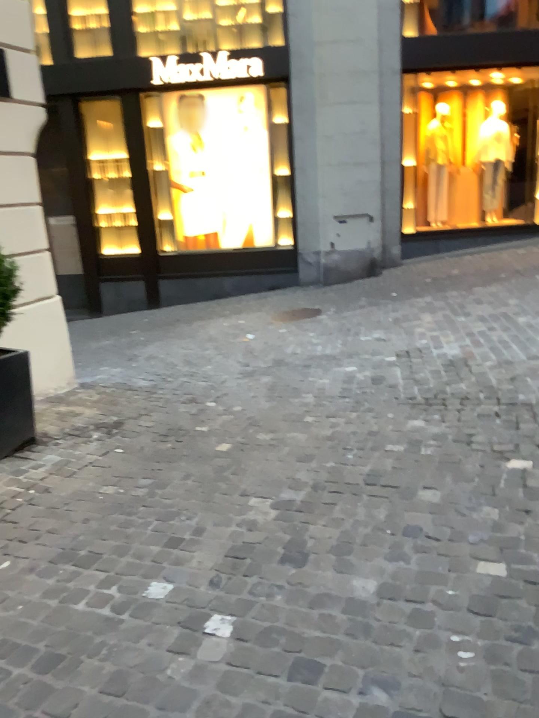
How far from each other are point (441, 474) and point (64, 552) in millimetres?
1703

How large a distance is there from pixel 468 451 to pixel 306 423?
3.42 feet

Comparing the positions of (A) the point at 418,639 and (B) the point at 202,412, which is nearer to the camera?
(A) the point at 418,639

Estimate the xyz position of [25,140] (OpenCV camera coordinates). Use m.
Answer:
(-1.81, -1.57, 4.42)

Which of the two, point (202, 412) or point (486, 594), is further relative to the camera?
point (202, 412)

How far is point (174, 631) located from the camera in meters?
1.87

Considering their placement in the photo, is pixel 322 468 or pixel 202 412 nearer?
pixel 322 468

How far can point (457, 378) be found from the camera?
433 centimetres

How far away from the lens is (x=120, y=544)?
8.02 feet

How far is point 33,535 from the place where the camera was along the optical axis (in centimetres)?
262

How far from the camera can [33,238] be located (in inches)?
179

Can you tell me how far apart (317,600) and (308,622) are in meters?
0.11

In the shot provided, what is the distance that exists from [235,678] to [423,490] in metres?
1.30

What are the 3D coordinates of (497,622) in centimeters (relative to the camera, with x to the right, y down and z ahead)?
(67, 80, 175)

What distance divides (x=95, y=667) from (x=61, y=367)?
3.00 metres

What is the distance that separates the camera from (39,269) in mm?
3830

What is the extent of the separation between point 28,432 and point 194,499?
1.49 metres

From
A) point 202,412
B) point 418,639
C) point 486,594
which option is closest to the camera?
point 418,639

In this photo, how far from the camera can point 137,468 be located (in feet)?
10.8

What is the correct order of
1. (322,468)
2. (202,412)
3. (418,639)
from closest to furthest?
(418,639) → (322,468) → (202,412)

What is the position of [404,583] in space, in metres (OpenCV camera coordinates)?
(0.46, 0.78, 1.99)

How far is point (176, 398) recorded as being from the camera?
4547 mm

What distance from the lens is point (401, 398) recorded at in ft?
13.1
